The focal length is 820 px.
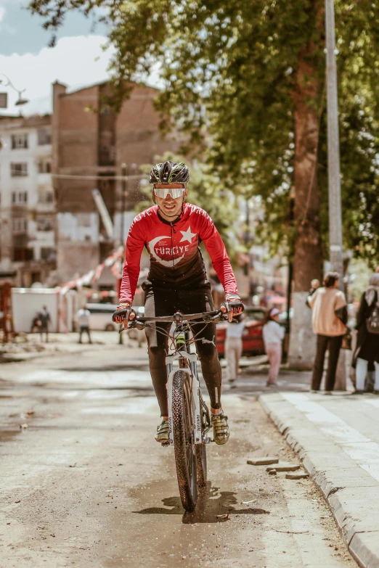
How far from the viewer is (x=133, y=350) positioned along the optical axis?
33.3m

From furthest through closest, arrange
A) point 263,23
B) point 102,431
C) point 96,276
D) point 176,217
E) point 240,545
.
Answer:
point 96,276
point 263,23
point 102,431
point 176,217
point 240,545

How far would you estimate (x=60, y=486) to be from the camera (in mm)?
5910

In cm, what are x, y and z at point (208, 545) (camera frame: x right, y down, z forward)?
(10, 139, 436)

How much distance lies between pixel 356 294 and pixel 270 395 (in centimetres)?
6116

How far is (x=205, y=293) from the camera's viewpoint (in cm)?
573

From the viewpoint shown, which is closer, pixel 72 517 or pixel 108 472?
pixel 72 517

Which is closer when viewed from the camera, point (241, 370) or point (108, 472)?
point (108, 472)

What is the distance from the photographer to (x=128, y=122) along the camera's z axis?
218 ft

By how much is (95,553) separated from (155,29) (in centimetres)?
1762

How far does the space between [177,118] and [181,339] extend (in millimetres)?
18177

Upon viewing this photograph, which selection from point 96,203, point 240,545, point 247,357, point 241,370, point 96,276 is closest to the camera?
point 240,545

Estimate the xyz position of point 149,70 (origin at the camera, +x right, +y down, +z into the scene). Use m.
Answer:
(-1.04, -5.61, 21.61)

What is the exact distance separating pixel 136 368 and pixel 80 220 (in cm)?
4670

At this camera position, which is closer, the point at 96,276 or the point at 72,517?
the point at 72,517

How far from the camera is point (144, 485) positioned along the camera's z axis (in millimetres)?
6031

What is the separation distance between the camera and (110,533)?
15.2ft

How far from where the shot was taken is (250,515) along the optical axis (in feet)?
16.7

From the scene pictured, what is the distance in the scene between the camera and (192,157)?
79.5 feet

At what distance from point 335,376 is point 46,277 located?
56864mm

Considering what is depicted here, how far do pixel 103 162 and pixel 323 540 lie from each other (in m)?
64.3

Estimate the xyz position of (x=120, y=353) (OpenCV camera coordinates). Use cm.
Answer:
(-257, 258, 3045)

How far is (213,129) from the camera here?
2314cm
